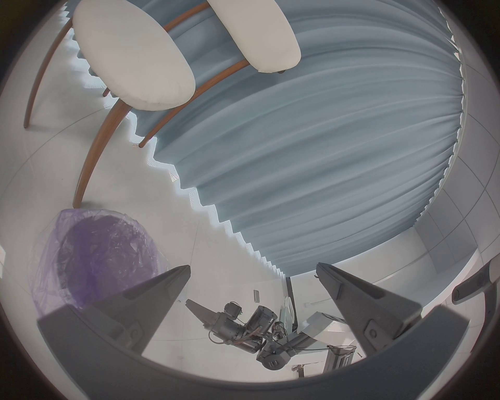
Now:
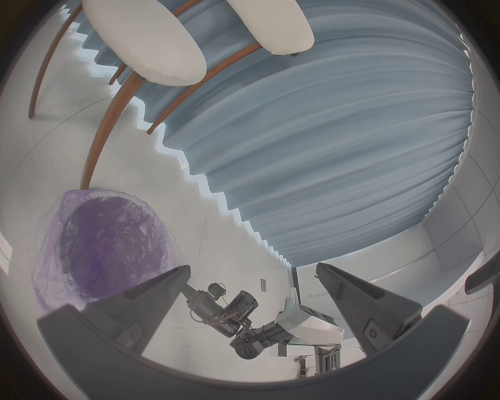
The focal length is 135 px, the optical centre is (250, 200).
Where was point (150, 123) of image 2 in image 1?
[142, 137]
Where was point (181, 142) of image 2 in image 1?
[172, 156]
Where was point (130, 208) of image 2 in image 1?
[121, 226]
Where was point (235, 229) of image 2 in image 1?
[227, 240]
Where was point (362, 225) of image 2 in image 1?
[354, 232]
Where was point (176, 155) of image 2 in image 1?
[167, 169]
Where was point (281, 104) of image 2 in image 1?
[270, 119]
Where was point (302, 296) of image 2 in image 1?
[297, 305]
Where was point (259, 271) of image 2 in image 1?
[252, 282]
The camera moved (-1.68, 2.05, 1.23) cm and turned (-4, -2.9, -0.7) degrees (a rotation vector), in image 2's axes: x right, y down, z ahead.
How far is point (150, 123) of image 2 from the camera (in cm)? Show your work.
In image 1: (142, 137)
Lens distortion: too large to triangulate
Depth ≈ 49.8 cm
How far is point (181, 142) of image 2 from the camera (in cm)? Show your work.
In image 1: (172, 156)
Lens distortion: too large to triangulate
Depth ≈ 60.9 cm
